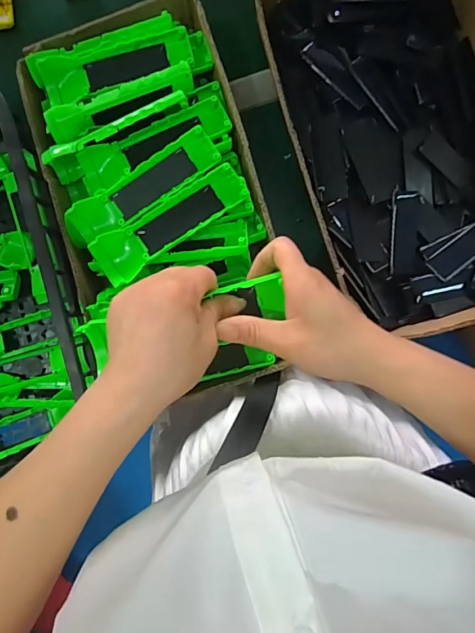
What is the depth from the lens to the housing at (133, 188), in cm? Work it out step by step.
Opposite edges: (68, 234), (212, 141)
Physical span across the view ≈ 17.7 cm
Span in pixels = √((212 - 68)² + (234 - 141)²) = 171 px
Focal length ≈ 410 px
Depth = focal length · physical span / span in pixels = 410 · 17.7 / 171 = 42.4 cm
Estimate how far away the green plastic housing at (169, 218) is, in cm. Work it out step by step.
Opposite edges: (97, 268), (245, 184)
Physical span across the view ≈ 17.0 cm
Span in pixels = √((245 - 97)² + (268 - 184)²) = 170 px
Depth = focal length · physical span / span in pixels = 410 · 17.0 / 170 = 41.0 cm
